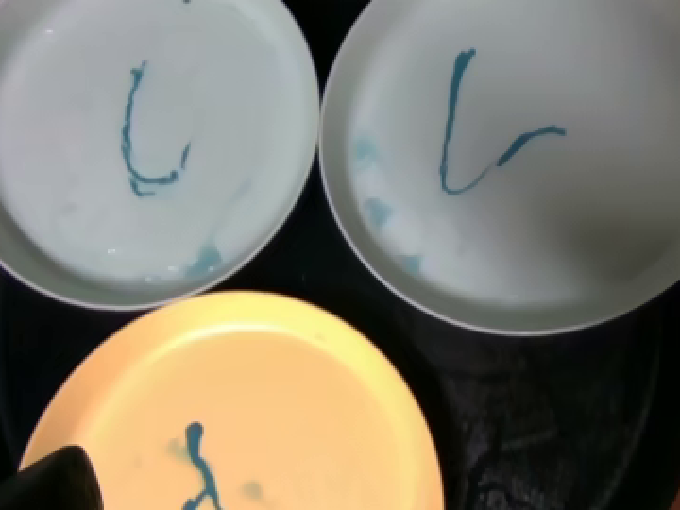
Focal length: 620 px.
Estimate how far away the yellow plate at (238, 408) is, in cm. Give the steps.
Physical size: about 17.8 cm
Edges: (27, 448), (433, 448)
Size in the image = 433 - 27 = 406 px
Distance from the camera = focal length * physical size / size in the image = 620 * 17.8 / 406 = 27.2 cm
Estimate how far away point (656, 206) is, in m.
0.254
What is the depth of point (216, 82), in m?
0.309
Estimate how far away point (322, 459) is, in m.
0.266
